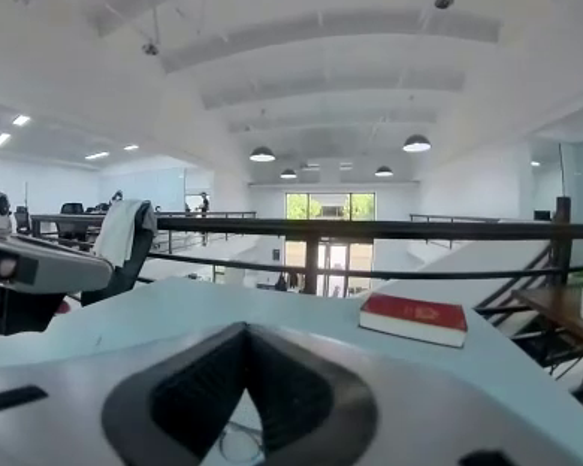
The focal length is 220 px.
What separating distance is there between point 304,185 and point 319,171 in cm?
63.6

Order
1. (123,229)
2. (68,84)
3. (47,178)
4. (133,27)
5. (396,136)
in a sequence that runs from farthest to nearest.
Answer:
(396,136), (47,178), (133,27), (68,84), (123,229)

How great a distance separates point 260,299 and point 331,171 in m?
6.290

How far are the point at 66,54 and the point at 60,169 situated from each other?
3.804 metres

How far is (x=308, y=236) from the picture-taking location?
3.422 ft

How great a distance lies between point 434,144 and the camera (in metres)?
5.675

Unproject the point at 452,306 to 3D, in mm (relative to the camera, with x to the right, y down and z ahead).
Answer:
(472, 217, 596)

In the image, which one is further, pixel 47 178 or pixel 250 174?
pixel 250 174

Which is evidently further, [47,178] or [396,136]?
[396,136]

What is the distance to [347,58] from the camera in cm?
354.1

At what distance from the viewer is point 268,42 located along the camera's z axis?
2.879 m

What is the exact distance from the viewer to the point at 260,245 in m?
7.516

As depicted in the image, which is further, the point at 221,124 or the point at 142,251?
the point at 221,124

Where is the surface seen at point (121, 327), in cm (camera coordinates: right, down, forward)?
(-43.9, 26.6, 47.5)

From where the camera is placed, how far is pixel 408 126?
5620mm

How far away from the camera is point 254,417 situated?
0.300m

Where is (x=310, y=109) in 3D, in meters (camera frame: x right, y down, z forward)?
(0.553, -3.110, 5.274)

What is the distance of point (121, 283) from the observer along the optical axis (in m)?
0.940

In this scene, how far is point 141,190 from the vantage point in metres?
4.899

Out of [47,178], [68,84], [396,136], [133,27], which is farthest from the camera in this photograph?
[396,136]

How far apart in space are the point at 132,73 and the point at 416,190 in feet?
23.865

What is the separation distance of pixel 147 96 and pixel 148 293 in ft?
13.401

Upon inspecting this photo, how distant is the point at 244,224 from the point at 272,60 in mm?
3997
